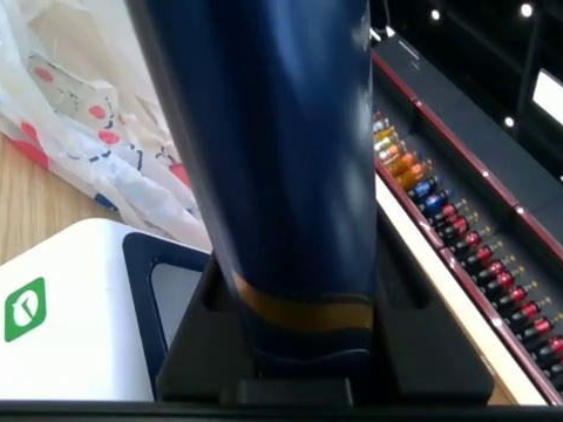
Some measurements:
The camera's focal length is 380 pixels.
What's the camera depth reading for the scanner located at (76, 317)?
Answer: 111 millimetres.
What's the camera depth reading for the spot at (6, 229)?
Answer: 170 millimetres.
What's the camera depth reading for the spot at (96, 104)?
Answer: 301 millimetres.
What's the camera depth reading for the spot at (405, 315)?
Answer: 75 millimetres.
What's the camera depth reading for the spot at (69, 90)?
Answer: 279 millimetres.
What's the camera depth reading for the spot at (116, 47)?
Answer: 358 millimetres.
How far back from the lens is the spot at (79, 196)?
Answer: 227 millimetres.
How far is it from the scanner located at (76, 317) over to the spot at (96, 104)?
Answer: 239 millimetres.
